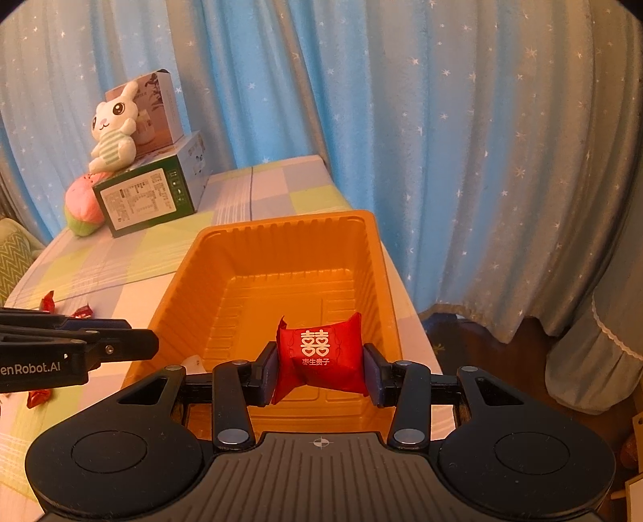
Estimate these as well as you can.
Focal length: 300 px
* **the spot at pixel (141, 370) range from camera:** 8.2 in
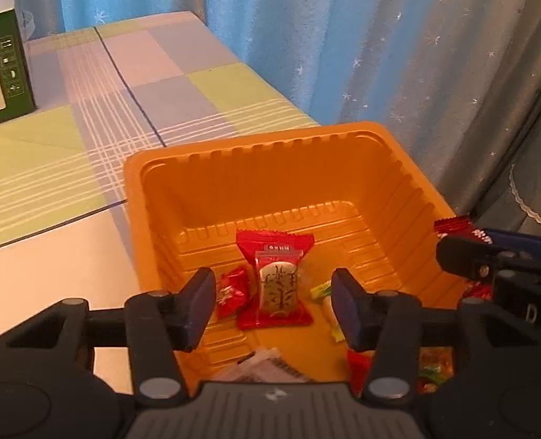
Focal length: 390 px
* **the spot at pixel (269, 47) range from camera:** 30.5 in
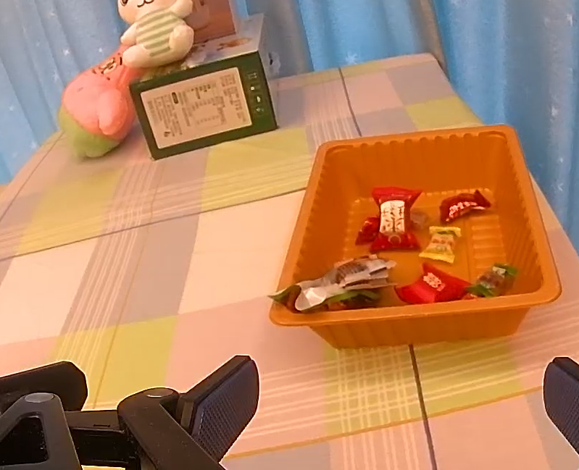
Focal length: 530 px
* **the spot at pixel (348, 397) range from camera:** 16.1 in
